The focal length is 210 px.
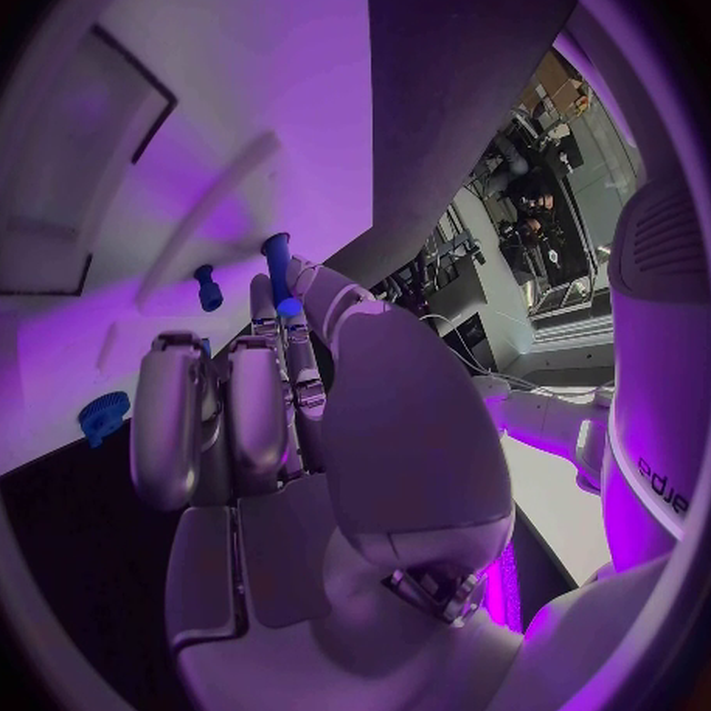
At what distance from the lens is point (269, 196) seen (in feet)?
0.30

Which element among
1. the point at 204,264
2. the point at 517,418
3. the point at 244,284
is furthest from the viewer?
the point at 517,418

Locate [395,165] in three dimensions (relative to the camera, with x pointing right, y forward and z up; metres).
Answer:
(0.034, 0.143, 0.125)

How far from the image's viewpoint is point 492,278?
2725mm

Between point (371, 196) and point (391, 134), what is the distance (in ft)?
0.20

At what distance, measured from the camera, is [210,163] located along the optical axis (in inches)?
2.24

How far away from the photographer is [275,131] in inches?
2.54

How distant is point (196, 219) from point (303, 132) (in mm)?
60

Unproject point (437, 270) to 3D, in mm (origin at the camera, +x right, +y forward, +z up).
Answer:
(589, 1393, 482)

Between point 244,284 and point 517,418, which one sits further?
point 517,418

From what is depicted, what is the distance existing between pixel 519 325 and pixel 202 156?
384.4 cm

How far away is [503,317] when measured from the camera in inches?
110.85

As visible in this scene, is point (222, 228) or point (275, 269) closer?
point (222, 228)

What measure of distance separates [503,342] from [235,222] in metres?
3.67

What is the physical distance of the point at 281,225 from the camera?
12.0cm

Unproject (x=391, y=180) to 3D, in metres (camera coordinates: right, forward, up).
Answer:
(0.035, 0.163, 0.127)

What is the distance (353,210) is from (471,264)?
4.935 feet

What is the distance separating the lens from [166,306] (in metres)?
0.10

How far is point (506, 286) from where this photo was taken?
273.1 cm

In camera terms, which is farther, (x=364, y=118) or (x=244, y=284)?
(x=244, y=284)

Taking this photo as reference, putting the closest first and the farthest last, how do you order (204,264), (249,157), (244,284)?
1. (249,157)
2. (204,264)
3. (244,284)

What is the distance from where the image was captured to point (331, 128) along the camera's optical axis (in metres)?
0.08

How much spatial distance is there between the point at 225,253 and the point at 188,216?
3.5 centimetres
